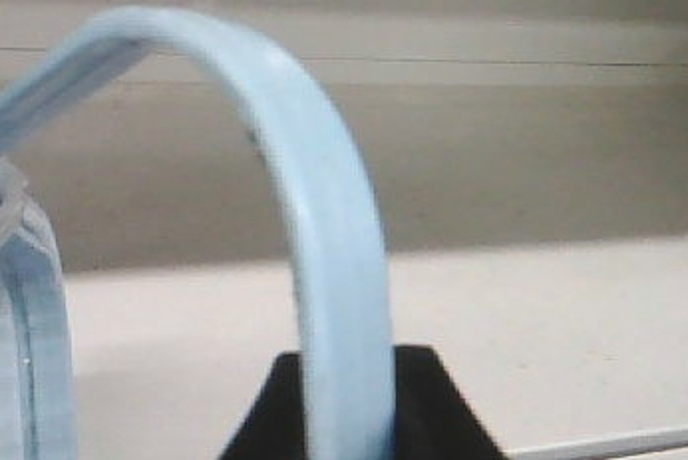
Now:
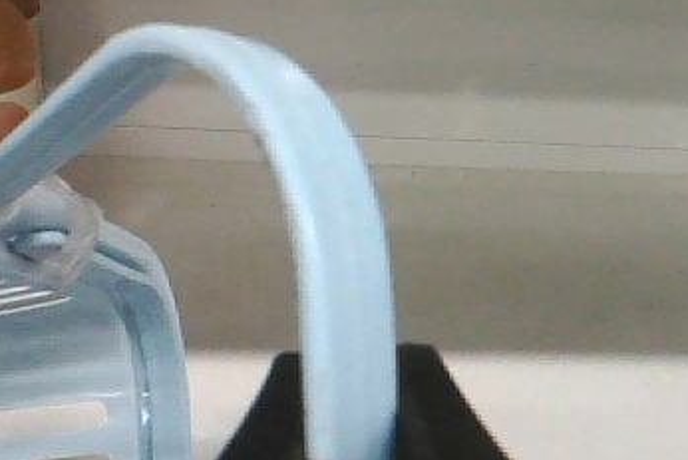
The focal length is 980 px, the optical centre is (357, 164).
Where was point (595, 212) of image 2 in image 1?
hidden
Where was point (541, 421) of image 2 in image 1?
[253, 323]
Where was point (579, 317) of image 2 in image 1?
hidden
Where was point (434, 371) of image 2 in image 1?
on the gripper
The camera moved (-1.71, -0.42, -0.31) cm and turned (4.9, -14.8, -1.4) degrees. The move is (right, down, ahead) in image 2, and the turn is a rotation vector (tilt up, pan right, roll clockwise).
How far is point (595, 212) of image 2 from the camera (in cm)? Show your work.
In image 1: hidden, so can't triangulate
Depth by eye ≈ 64.3 cm
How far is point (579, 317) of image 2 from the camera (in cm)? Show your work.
In image 1: hidden, so can't triangulate
Depth by eye ≈ 53.3 cm
